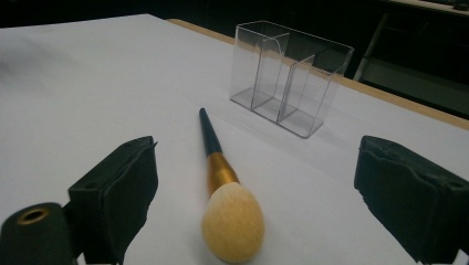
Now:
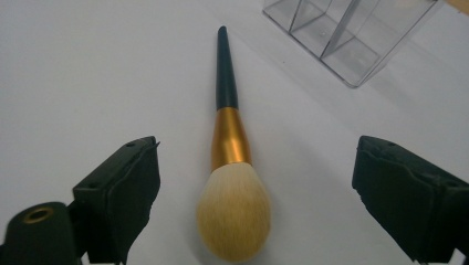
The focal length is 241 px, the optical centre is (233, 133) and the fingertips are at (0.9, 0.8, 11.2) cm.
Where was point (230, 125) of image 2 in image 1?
[220, 162]
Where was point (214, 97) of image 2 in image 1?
[202, 150]
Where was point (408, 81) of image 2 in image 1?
[342, 133]
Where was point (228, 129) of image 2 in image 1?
[219, 165]
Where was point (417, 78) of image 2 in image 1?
[347, 131]
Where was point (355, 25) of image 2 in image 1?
[294, 102]
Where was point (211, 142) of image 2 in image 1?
[206, 178]
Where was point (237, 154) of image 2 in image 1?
[229, 178]
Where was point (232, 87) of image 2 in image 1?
[216, 141]
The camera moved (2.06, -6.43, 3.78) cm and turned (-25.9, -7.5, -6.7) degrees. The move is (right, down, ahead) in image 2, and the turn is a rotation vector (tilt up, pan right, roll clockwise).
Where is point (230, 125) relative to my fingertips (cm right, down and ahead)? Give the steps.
Match in image 1: (220, 162)
Lens distortion: small
With the camera's turn undone = (220, 162) rotated by (25.9, 7.5, 6.7) degrees = (255, 50)
Shift in y = 50 - 125 = -75 px
Pixels from centre = 50 - 133 = -83 px
Depth = (focal length · move down - pixels from centre · move ahead) / shift = (241 · (-6.43) - (-83) · 3.78) / (-75) = (-1549.63 - (-313.74)) / (-75) = -1235.89 / (-75) = 16.5 cm
Right of the camera = (x - centre x) · depth / focal length = (230 - 233) · 16.5 / 241 = -0.2 cm
Down from the camera = (y - centre y) · depth / focal length = (125 - 133) · 16.5 / 241 = -0.5 cm
Offset = (right, down, depth) - fingertips = (-0.2, -0.5, 16.5) - (0.9, 0.8, 11.2) = (-1.1, -1.3, 5.3) cm
Between the fingers? no
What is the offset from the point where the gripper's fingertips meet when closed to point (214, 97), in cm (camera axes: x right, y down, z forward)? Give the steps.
Match in image 1: (202, 150)
Lens distortion: small
With the camera's turn undone = (202, 150) rotated by (25.9, 7.5, 6.7) degrees = (238, 35)
Shift in y = 35 - 97 = -62 px
Pixels from centre = 35 - 133 = -98 px
Depth = (focal length · move down - pixels from centre · move ahead) / shift = (241 · (-6.43) - (-98) · 3.78) / (-62) = (-1549.63 - (-370.44)) / (-62) = -1179.19 / (-62) = 19.0 cm
Right of the camera = (x - centre x) · depth / focal length = (214 - 233) · 19.0 / 241 = -1.5 cm
Down from the camera = (y - centre y) · depth / focal length = (97 - 133) · 19.0 / 241 = -2.8 cm
Offset = (right, down, depth) - fingertips = (-1.5, -2.8, 19.0) - (0.9, 0.8, 11.2) = (-2.4, -3.6, 7.8) cm
Between the fingers? no
